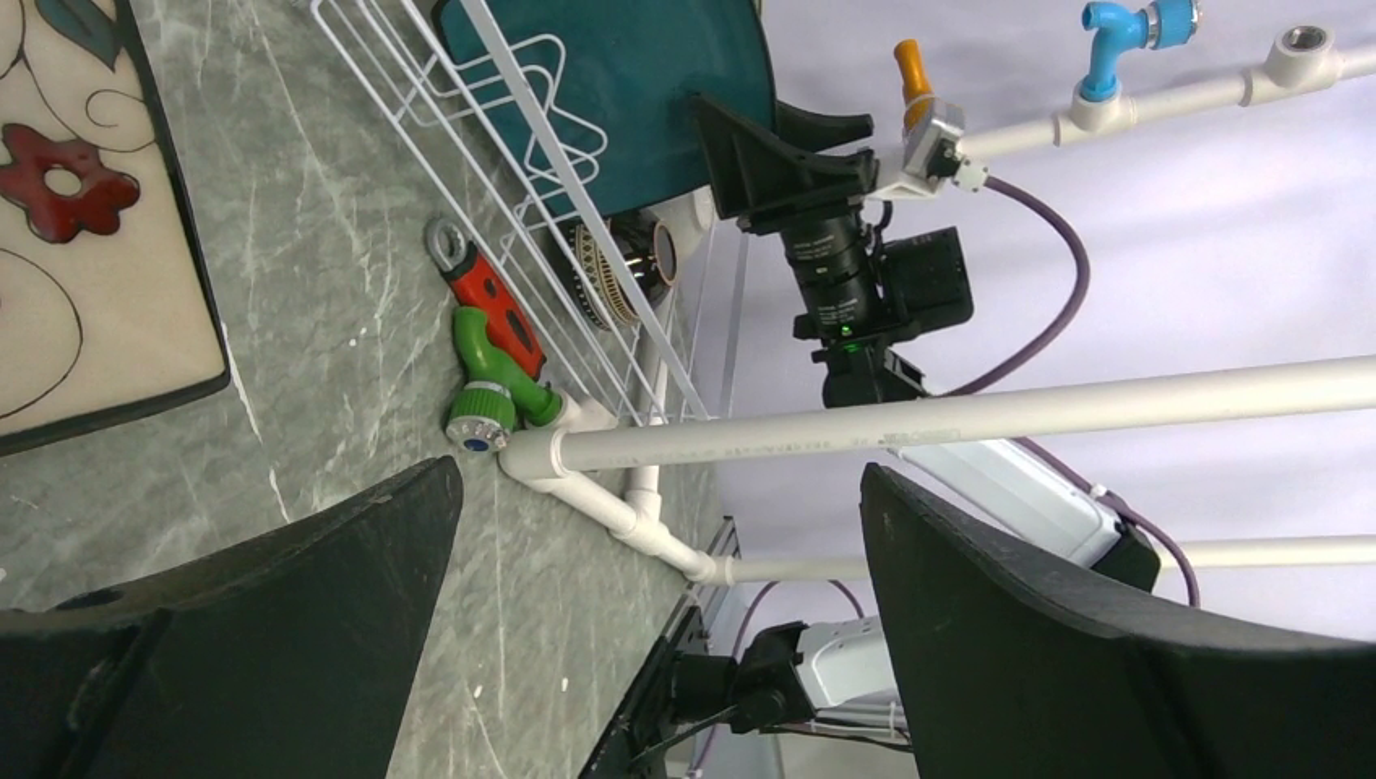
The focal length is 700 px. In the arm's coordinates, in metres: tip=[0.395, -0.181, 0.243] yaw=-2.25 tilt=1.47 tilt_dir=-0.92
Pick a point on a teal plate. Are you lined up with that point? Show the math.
Teal plate: pixel (656, 49)
Spot straight below the gripper: (22, 547)
Error right in the picture ≈ 0.141 m
Error up in the picture ≈ 0.321 m
Picture right, in the arm's axes = (cos(yaw), sin(yaw)) = (cos(-2.25), sin(-2.25)) = (-0.628, -0.778)
Picture up, in the arm's axes = (-sin(yaw), cos(yaw)) = (0.778, -0.628)
Move = error right × picture right + error up × picture up = 0.141 × (-0.628, -0.778) + 0.321 × (0.778, -0.628) = (0.161, -0.311) m
Target = tip + move = (0.395, -0.181) + (0.161, -0.311) = (0.556, -0.492) m
Distance to move = √(0.161² + (-0.311)²) = 0.350 m
Lined up (within 0.02 m)? 0.350 ≥ 0.02, so no
